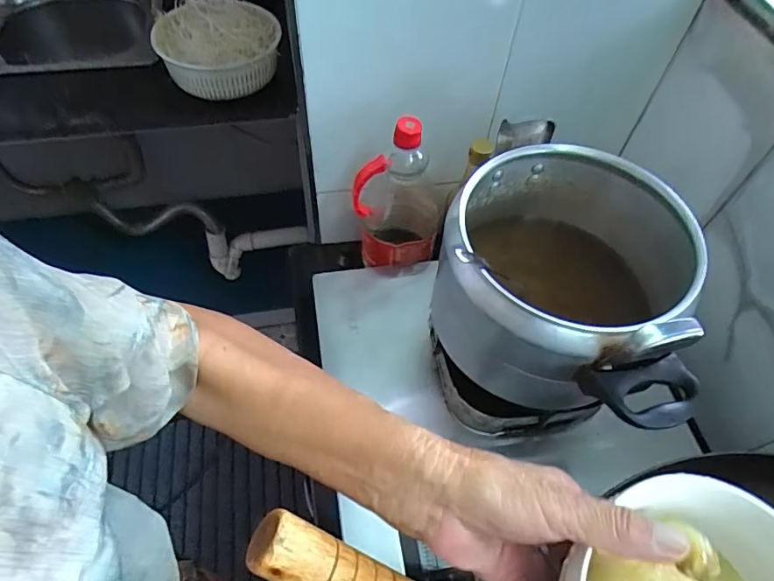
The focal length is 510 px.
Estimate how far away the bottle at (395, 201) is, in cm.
70.5
